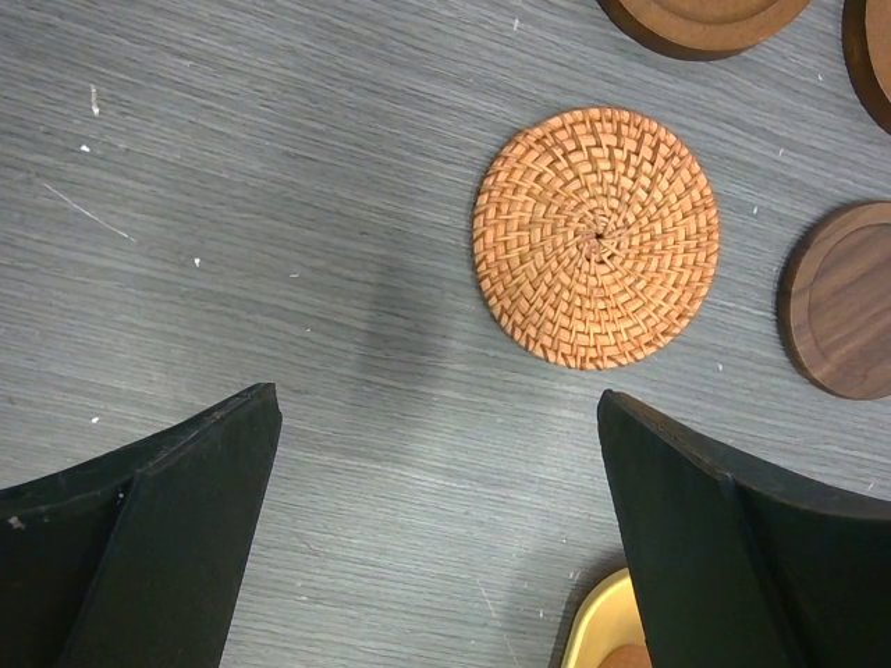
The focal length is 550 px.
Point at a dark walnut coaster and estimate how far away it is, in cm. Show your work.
Location: (833, 302)
Endpoints: (834, 215), (834, 393)
Span in the image = 393 - 215 = 178 px
Real span: about 8.0 cm
Depth = focal length * real span / span in the image = 550 * 8.0 / 178 = 24.7 cm
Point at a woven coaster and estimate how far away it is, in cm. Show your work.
Location: (595, 216)
Endpoints: (595, 109), (595, 368)
Span in the image = 368 - 109 = 259 px
Real span: about 10.5 cm
Depth = focal length * real span / span in the image = 550 * 10.5 / 259 = 22.3 cm
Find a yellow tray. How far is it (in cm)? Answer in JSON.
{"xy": [607, 625], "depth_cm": 24.0}
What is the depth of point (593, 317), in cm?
22.7
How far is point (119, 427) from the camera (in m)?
0.210
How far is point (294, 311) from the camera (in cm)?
21.5
